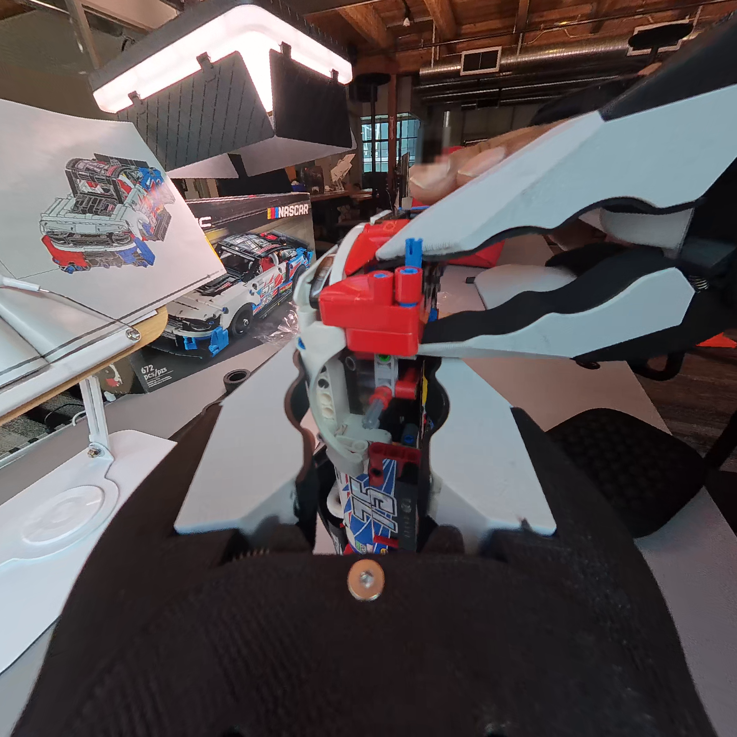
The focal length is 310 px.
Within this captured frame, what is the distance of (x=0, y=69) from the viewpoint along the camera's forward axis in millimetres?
2709

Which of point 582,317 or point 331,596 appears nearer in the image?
point 331,596

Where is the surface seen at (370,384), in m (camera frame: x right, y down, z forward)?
(0.001, 0.006, 0.121)

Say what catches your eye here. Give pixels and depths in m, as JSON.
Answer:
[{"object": "stand", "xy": [93, 418], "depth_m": 0.335}, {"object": "table", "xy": [558, 395], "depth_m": 0.463}, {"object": "softbox lamp", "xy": [223, 80], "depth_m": 0.316}, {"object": "model", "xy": [370, 402], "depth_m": 0.121}]

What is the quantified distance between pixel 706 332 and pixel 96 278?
42.6 cm

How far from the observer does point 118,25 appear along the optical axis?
10.313 ft

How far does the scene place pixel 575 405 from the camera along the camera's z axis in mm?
441

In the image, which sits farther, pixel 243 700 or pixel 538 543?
pixel 538 543

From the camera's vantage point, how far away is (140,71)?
34.1cm

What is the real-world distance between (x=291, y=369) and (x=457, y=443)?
0.200ft

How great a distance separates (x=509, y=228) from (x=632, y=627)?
0.088 m

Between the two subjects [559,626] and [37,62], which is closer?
[559,626]

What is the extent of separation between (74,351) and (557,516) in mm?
340

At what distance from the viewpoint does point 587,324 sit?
4.19 inches

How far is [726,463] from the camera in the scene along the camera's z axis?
1213 mm

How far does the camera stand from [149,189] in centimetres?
37.3

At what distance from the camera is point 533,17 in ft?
16.117

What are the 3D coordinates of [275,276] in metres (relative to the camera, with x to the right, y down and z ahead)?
(-0.180, -0.178, 0.595)
